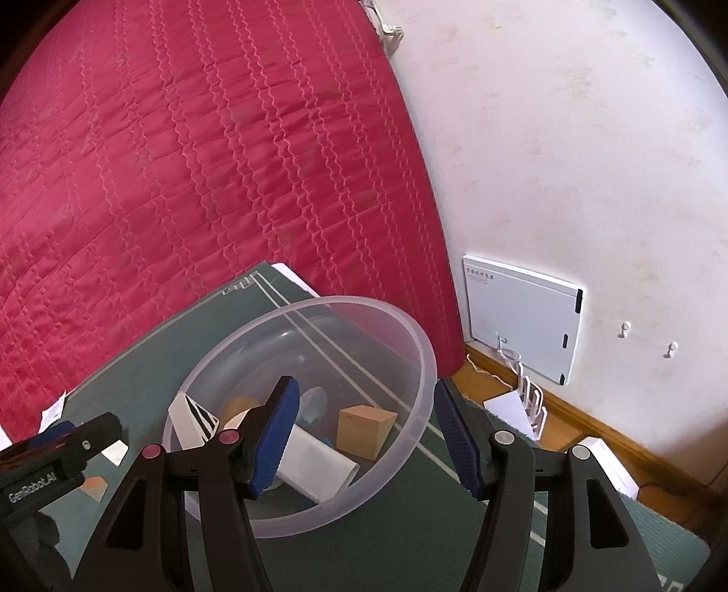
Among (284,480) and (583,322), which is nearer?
(284,480)

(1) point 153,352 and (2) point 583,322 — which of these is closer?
(1) point 153,352

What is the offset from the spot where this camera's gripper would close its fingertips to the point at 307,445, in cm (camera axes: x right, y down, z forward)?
(-3.1, 3.4, 0.1)

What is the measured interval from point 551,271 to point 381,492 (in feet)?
2.190

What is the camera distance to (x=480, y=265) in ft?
2.555

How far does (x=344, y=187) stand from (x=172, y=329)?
0.498m

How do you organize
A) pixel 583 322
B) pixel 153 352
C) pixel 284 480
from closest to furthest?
pixel 284 480, pixel 153 352, pixel 583 322

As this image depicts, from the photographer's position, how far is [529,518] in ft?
0.132

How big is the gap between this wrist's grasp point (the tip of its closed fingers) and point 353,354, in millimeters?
122

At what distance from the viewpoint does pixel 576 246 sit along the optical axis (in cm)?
48.9

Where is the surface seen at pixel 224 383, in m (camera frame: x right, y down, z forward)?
(-0.137, 0.074, 0.245)

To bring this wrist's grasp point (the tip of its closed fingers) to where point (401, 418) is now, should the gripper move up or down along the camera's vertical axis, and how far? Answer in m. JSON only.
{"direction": "down", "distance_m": 0.038}

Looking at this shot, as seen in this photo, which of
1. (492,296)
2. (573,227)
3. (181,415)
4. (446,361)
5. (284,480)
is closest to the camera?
(284,480)

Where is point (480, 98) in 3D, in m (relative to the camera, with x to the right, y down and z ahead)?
(0.270, -0.491, 0.481)

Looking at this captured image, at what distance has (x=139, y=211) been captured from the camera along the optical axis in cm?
42.0

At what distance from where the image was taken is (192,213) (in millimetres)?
486

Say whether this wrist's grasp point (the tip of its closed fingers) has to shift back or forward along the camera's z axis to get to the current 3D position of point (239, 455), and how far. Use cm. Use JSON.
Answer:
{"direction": "back", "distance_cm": 6.1}

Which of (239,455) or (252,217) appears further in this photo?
(252,217)

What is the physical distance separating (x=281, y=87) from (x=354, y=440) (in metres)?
0.695

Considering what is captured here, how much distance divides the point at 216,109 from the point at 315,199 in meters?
0.327

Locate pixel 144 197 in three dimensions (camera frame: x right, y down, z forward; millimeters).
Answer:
(-459, -230, 415)

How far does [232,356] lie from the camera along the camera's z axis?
0.261 metres

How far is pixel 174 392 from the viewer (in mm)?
276

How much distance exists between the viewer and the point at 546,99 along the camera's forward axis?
0.358 meters

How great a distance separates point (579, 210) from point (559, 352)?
0.400m

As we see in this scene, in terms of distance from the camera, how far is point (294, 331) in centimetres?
28.7

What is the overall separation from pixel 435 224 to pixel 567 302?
0.447 meters
